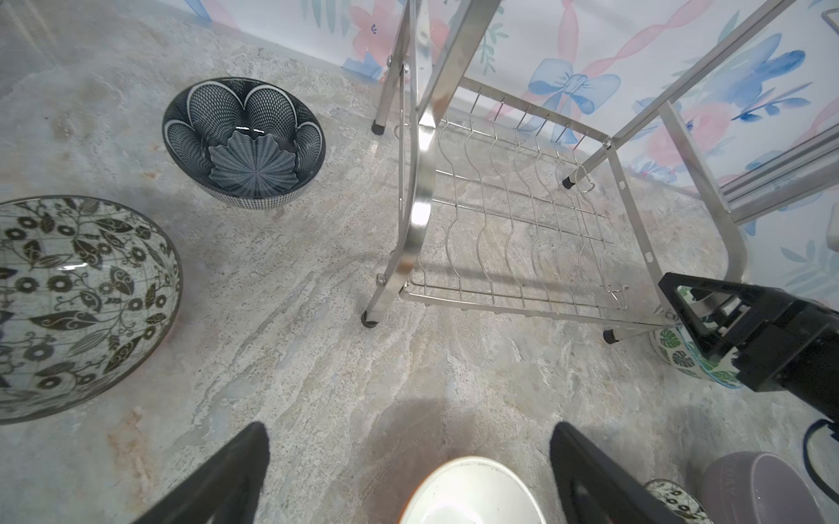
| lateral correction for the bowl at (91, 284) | Left. |
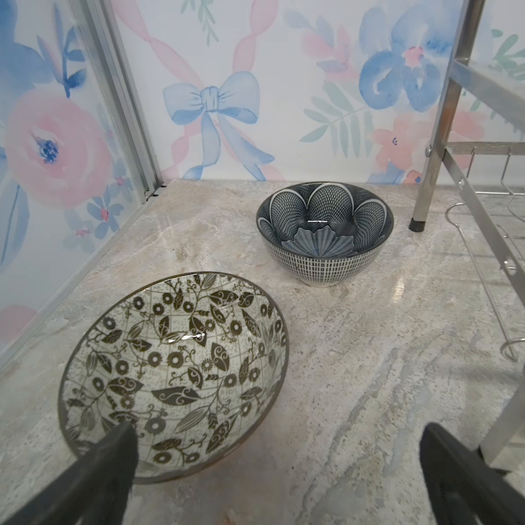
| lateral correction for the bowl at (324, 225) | Right. |
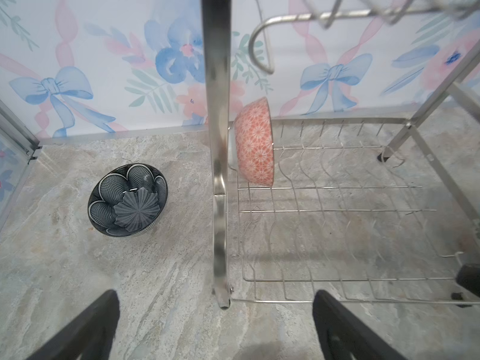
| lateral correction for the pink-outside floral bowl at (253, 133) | Right. |
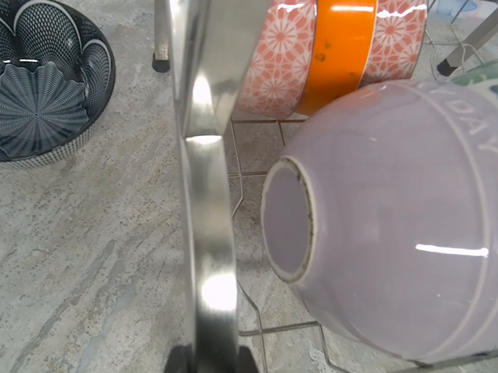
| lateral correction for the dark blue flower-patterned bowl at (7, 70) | Left. |
